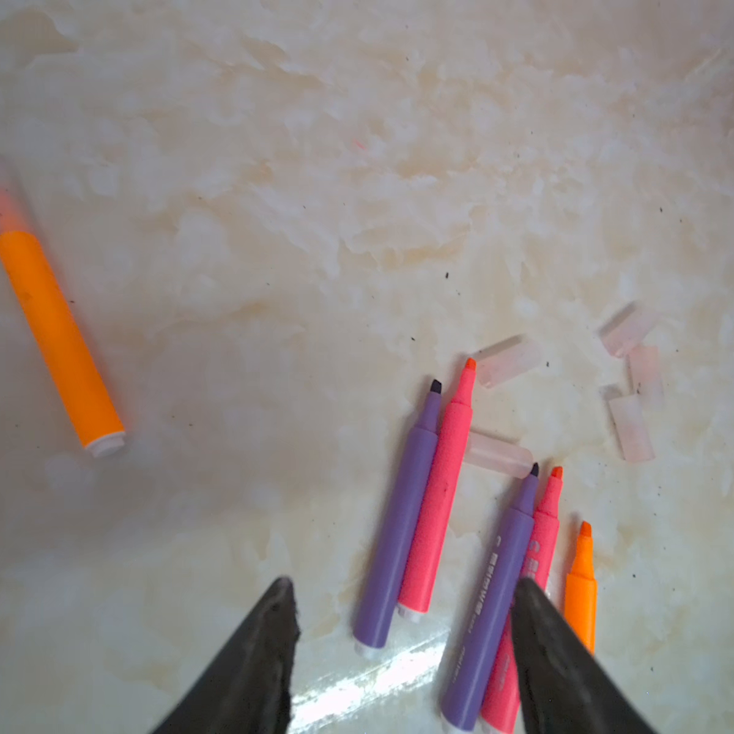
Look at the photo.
<question>If the gripper slid straight sideways into the purple pen at (x=504, y=561), which side of the purple pen at (x=504, y=561), as the camera sees it, would take the hit, left or right?</question>
<answer>left</answer>
<question>Which way should the camera pan to push the purple pen at (x=504, y=561) further from the centre of the view, right or left?</question>
<answer>left</answer>
